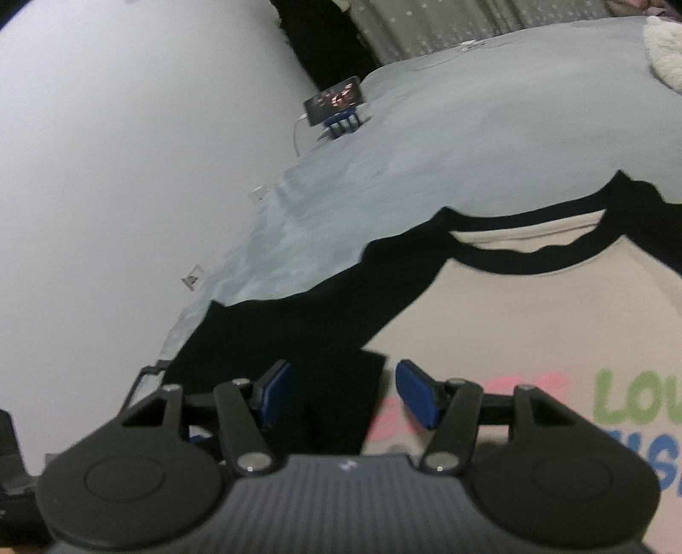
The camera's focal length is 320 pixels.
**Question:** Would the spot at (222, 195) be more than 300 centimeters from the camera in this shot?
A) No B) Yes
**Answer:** A

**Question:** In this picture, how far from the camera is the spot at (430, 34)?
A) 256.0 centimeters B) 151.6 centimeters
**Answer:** B

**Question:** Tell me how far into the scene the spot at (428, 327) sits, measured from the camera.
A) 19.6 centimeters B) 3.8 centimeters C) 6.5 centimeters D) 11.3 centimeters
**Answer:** A

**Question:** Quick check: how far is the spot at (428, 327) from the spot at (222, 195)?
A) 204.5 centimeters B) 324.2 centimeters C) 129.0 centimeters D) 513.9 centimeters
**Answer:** C

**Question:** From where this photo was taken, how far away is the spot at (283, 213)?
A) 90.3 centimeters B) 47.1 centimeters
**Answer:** B

